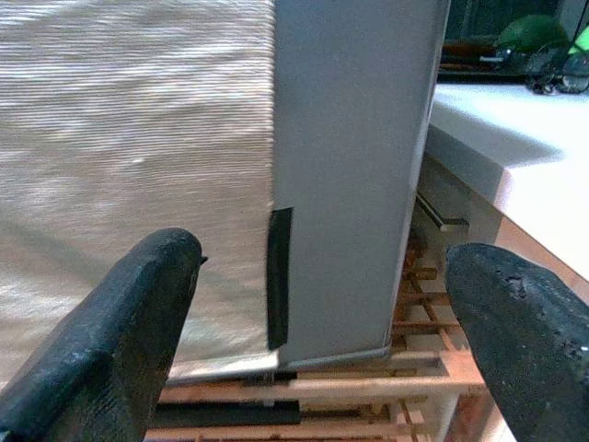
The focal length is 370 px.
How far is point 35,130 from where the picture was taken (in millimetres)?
197

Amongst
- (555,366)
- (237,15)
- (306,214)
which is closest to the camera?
(555,366)

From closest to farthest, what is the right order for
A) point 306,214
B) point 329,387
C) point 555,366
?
point 555,366
point 306,214
point 329,387

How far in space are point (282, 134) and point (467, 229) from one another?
25.6cm

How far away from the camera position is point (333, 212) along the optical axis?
24.5 centimetres

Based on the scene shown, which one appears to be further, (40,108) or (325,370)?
(325,370)

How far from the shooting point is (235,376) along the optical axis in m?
0.311

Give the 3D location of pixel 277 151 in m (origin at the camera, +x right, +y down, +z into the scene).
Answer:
(-0.009, -0.037, 0.213)

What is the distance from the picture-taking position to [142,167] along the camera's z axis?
0.689 ft

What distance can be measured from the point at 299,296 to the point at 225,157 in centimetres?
12.4

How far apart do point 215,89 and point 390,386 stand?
29.1 centimetres

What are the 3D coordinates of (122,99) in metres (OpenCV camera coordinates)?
(-0.087, -0.060, 0.192)

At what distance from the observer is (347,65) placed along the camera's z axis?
201 millimetres

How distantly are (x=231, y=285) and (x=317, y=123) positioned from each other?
0.130 metres

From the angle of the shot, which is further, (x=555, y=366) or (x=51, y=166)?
(x=51, y=166)

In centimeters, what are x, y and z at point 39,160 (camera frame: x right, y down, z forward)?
(-14.0, -3.1, 20.6)

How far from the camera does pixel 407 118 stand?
8.84 inches

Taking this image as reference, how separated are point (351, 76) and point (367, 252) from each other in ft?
0.406

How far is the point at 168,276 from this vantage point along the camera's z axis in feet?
0.256

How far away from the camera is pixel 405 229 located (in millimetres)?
267

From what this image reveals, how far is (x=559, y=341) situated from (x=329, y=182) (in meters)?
0.178

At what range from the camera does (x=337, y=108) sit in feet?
0.692

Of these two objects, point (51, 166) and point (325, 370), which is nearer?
point (51, 166)
